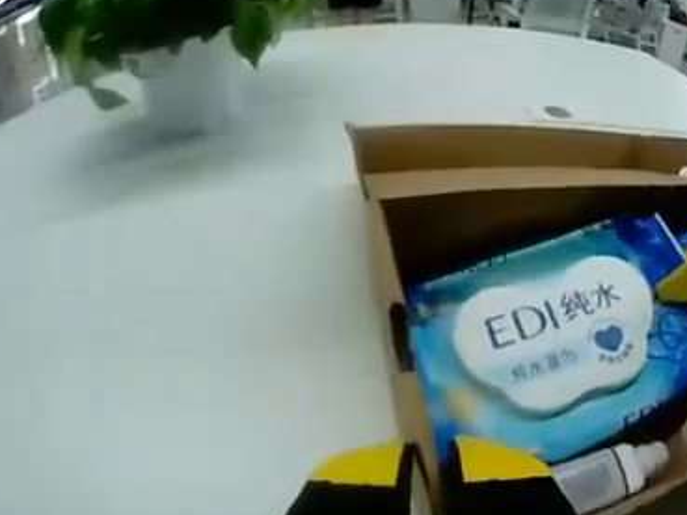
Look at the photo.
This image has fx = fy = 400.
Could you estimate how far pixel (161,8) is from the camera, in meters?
0.302
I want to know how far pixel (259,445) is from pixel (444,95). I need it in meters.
0.477
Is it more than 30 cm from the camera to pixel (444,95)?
yes
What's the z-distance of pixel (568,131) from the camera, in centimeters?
31.3
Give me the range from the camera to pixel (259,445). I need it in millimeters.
192
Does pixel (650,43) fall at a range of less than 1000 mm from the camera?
no
